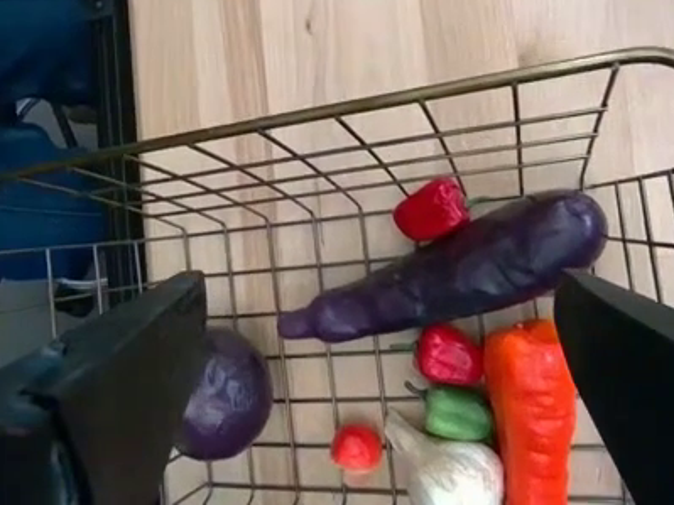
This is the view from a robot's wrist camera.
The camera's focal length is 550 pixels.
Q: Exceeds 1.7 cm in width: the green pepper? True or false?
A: true
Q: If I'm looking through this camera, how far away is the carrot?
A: 25.4 cm
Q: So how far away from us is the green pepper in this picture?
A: 27.6 cm
